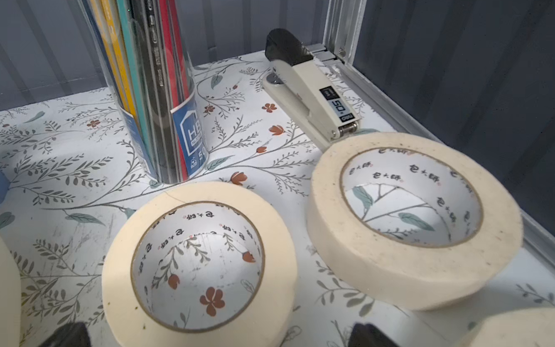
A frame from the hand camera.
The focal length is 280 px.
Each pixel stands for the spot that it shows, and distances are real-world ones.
Any idea how far the spot at pixel (468, 94) is from the spot at pixel (267, 320)? No need to be exact.
=> 31 cm
Tell me how much more distant the spot at pixel (202, 29) is than the spot at pixel (199, 331). No need to be exact.
=> 27 cm
If you measured straight from the spot at pixel (199, 331) to the spot at pixel (202, 29) with a ruler, what would you get? No need to be exact.
=> 39 cm
Is the spot at pixel (185, 281) or the spot at pixel (88, 87) the nearer one?
=> the spot at pixel (185, 281)
Please report the distance between the lens and the spot at pixel (495, 283). No need to be exact.
=> 21 cm
Checking: how far is the spot at pixel (495, 283) from the spot at pixel (88, 87)? No need to be exact.
=> 49 cm
Who's farther from the camera here, the spot at pixel (468, 94) or the spot at pixel (267, 320)?
=> the spot at pixel (468, 94)
